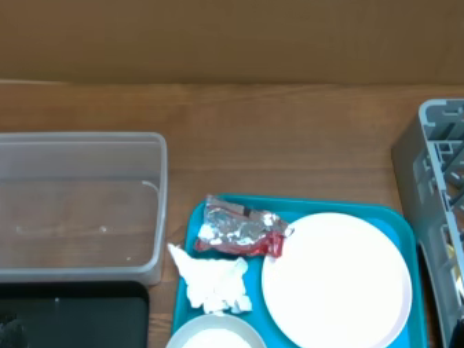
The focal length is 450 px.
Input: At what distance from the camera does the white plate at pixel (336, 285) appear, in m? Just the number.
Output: 0.571
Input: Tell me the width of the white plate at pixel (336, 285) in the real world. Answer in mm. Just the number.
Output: 173
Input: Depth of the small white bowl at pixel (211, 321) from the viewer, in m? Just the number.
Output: 0.527
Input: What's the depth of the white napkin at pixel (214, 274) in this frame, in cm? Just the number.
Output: 55.7
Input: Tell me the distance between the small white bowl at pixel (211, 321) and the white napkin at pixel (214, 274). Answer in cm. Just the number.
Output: 5.7
